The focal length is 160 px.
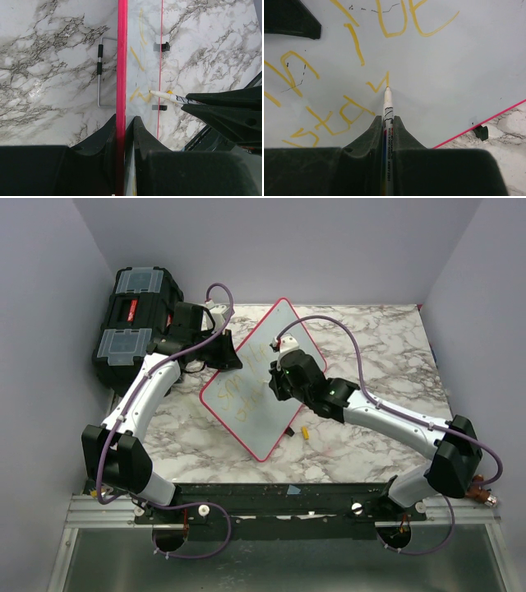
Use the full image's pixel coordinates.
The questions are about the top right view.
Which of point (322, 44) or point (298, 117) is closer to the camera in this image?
point (322, 44)

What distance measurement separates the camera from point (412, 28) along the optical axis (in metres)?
0.15

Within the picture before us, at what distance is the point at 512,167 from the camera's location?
11.61 inches

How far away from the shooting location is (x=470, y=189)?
3.0cm

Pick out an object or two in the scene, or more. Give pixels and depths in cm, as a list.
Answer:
- white marker (387,105): 15.8 cm

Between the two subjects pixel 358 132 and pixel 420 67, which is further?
pixel 358 132

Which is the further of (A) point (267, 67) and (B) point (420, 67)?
(B) point (420, 67)

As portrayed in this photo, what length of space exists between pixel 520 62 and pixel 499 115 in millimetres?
126

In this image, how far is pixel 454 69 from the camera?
7.66 inches

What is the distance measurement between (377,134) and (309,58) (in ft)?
0.33

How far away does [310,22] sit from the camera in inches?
4.88

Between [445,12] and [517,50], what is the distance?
12.3cm

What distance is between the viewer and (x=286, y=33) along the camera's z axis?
0.12 m

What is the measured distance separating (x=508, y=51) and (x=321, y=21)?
21.4 cm

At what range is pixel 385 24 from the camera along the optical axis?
0.14 metres

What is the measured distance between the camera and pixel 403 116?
0.22m

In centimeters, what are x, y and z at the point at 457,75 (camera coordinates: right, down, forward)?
(7.7, -3.0, 20.2)

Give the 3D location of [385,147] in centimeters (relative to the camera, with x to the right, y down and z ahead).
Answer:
(-0.6, 3.0, 9.6)
